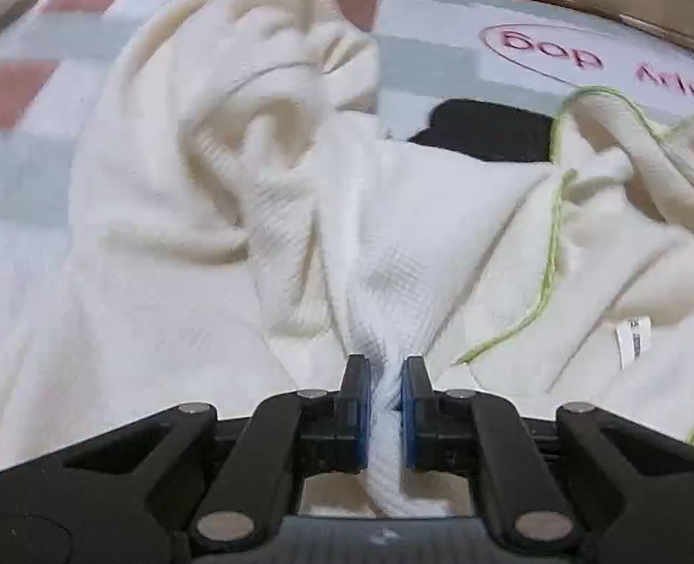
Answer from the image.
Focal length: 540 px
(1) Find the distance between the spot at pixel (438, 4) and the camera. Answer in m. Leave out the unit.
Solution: 0.38
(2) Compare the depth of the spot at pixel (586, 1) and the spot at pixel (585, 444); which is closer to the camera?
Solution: spot at pixel (585, 444)
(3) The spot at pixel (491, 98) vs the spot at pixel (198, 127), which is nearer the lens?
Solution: spot at pixel (198, 127)
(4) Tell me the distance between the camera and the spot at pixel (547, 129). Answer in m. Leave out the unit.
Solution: 0.31
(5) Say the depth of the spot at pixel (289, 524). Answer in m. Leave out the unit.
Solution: 0.07
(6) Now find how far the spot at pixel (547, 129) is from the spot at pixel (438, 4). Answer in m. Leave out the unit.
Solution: 0.15
